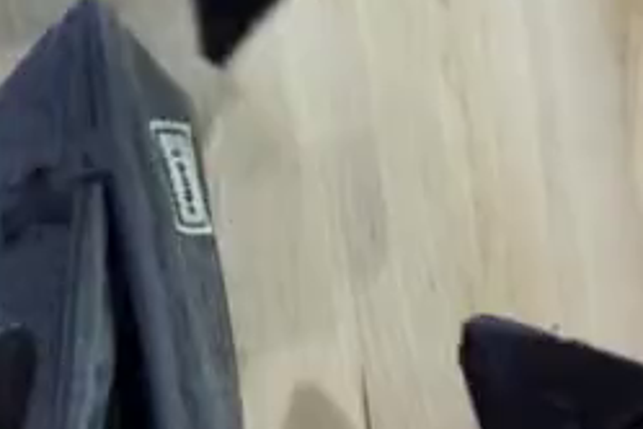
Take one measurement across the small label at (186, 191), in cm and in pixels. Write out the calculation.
True size ≈ 3.5 cm
Opposite edges: (168, 121), (197, 234)
Size in the image = sqrt((197 - 168)^2 + (234 - 121)^2) = 117 px
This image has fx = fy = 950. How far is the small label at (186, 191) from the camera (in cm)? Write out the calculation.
Distance from the camera = focal length * true size / size in the image = 950 * 3.5 / 117 = 28.4 cm
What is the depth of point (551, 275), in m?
0.384
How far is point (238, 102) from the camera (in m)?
0.353
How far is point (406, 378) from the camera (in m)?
0.360
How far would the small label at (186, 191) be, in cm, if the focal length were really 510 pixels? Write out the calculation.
Distance from the camera = focal length * true size / size in the image = 510 * 3.5 / 117 = 15.3 cm
